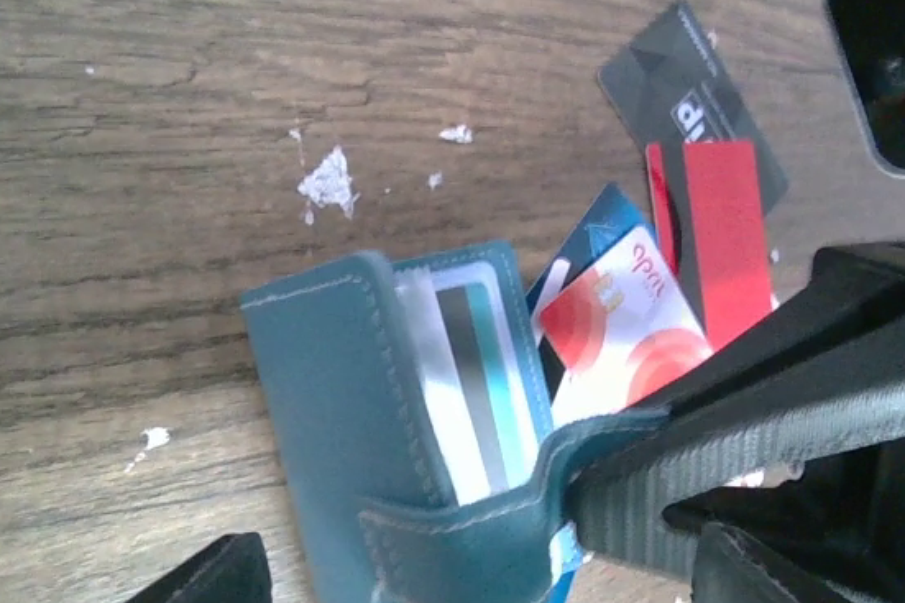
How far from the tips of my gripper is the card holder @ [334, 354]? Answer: The separation between the fingertips and the card holder @ [334, 354] measures 5 cm.
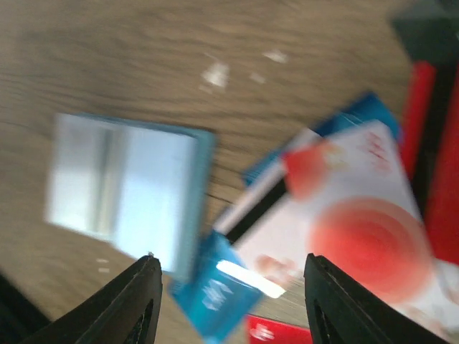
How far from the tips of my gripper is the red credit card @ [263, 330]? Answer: The separation between the fingertips and the red credit card @ [263, 330] measures 9 cm.
